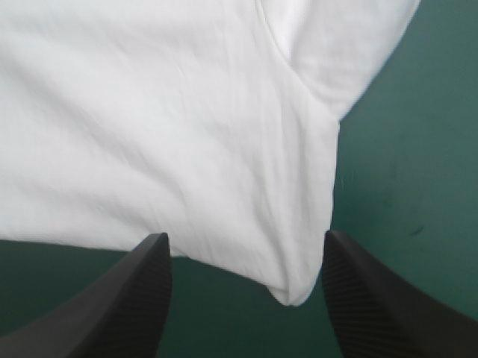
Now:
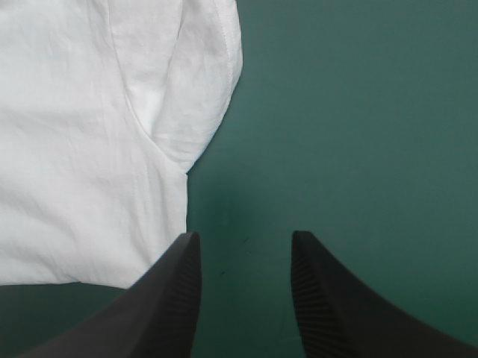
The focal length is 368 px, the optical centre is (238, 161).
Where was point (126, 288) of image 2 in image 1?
[246, 275]
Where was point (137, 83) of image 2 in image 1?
out of view
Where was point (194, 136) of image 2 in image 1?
[359, 62]
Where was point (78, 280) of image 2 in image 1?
[187, 256]
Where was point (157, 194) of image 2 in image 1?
[294, 150]
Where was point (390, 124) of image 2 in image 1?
out of view
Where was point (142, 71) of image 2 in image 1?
out of view
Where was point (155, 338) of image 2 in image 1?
on the gripper
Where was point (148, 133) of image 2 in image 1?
[286, 57]
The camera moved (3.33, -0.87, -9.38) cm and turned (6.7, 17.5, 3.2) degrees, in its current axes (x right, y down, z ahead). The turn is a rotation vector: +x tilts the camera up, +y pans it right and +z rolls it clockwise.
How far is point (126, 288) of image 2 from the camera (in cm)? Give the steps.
Same point in image 1: (246, 275)
Lens distortion: small
Without the rotation = (246, 275) rotated by (-6.7, -17.5, -3.2) degrees = (137, 333)
Parallax in y = 333 - 288 = 45 px
Pixels from centre = 333 - 161 = 172 px
Depth = (focal length * move down - pixels from centre * move ahead) / parallax = (368 * (-0.87) - 172 * (-9.38)) / 45 = (-320.16 - (-1613.36)) / 45 = 1293.2 / 45 = 28.7 cm
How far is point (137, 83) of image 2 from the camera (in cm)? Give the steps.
Same point in image 1: out of view, so can't triangulate
Depth by eye: about 28.9 cm
